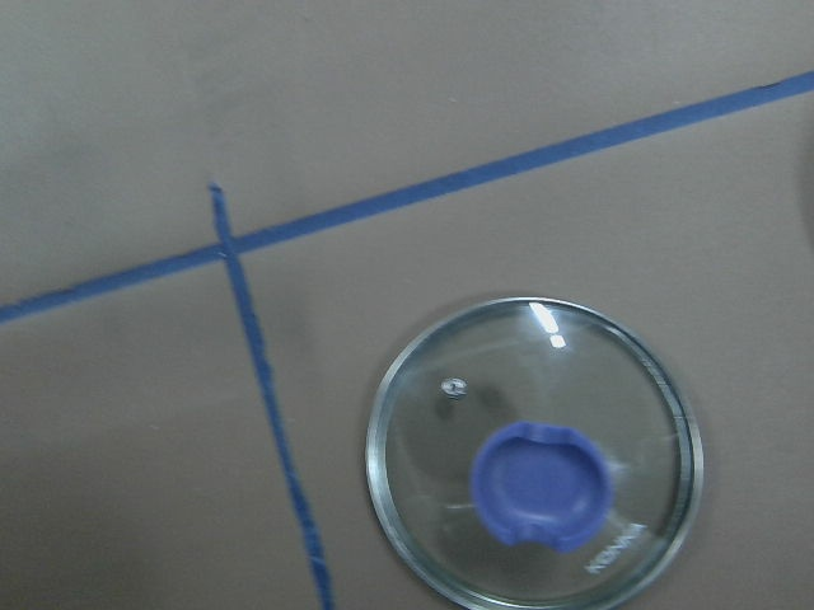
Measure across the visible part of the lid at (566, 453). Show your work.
Real span ~ 17.9 cm
Endpoints: (366, 453), (700, 453)
Apparent span = 700 - 366 = 334 px
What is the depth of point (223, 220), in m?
0.337
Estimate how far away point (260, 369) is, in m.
0.336
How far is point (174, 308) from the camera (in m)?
0.340
